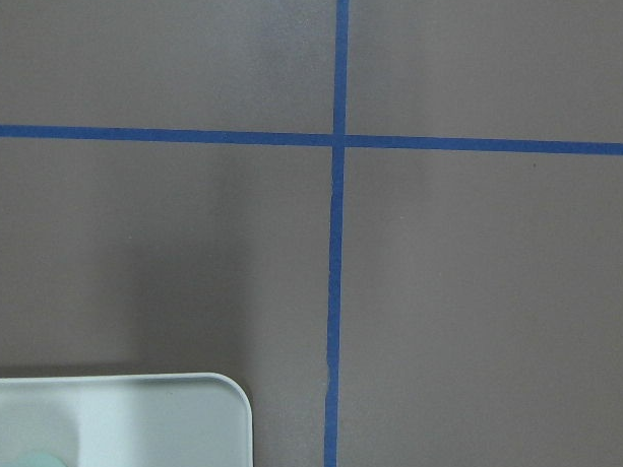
I want to know how far the surface at x=361, y=332 is from the camera. Tell me briefly.
=> 15.2in from the camera.
Compute the depth of the surface at x=568, y=201 in camera coordinates. Tell me briefly.
=> Its depth is about 15.6in.
the camera and the surface at x=332, y=160 less than 30in apart?
=> yes
Distance of the surface at x=515, y=440 from the lens? Tell me briefly.
=> I'd say 15.3in.
If I'm looking through this camera, how far away is the surface at x=596, y=156? Tell me briefly.
=> I'd say 15.7in.
So how far is the surface at x=332, y=160 from the surface at x=361, y=332? Tell me briefly.
=> My estimate is 5.6in.
what depth is the surface at x=331, y=165 at
Tell me briefly.
=> Roughly 15.3in.
In three-dimensional space, how far apart are the surface at x=515, y=440 and the surface at x=568, y=201? Tell me briefly.
=> About 8.0in apart.
